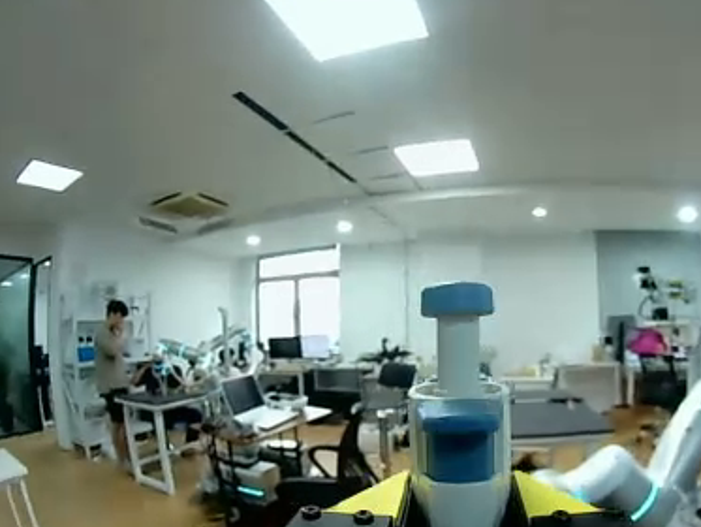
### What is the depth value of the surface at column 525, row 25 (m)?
approx. 1.572 metres

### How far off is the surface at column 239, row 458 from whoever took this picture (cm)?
approx. 264.6 centimetres

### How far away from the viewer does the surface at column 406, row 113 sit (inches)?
approx. 100.7 inches

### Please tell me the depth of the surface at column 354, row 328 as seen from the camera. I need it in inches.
approx. 221.9 inches

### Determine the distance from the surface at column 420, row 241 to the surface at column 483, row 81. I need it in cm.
approx. 346.4 centimetres

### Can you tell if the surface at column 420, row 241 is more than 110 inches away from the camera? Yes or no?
yes

